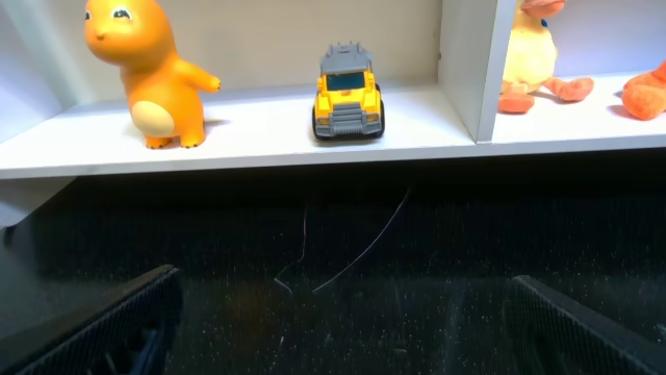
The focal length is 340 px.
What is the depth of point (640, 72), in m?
0.379
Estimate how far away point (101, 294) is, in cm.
30.6
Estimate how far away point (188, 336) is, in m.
0.260
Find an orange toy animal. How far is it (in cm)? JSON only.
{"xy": [130, 42], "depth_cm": 26.5}
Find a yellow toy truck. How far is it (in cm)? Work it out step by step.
Pixel: (348, 110)
Edge pixels: (317, 92), (379, 89)
Size in the image = sqrt((379 - 317)^2 + (92 - 89)^2) = 62 px
True size ≈ 5.4 cm
Depth = focal length * true size / size in the image = 340 * 5.4 / 62 = 29.6 cm
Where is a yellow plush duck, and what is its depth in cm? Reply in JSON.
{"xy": [533, 51], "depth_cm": 31.6}
